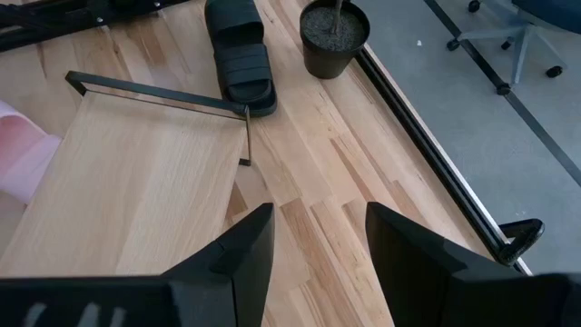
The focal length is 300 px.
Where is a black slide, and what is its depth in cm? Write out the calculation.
Location: (234, 25)
Edges: (216, 61), (266, 52)
Size in pixels = √((266 - 216)² + (61 - 52)²) = 51 px
Actual size ≈ 8.7 cm
Depth = focal length × actual size / size in pixels = 300 × 8.7 / 51 = 51.2 cm
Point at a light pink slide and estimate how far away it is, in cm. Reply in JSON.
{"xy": [29, 146], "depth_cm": 40.8}
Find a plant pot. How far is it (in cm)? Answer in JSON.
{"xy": [325, 62], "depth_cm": 51.1}
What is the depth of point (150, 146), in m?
0.334
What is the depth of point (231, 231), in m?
0.081
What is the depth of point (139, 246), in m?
0.295
